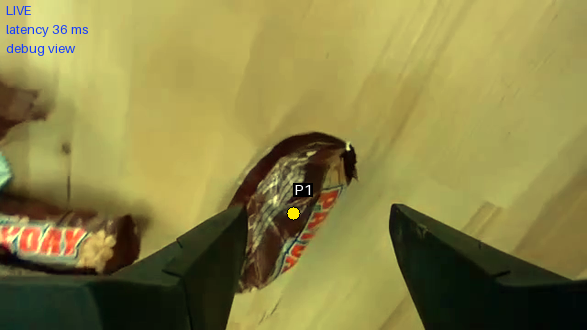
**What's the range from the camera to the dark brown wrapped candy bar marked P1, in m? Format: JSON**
{"answer_m": 0.118}

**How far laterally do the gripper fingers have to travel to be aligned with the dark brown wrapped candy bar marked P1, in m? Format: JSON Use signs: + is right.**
{"right_m": -0.011}

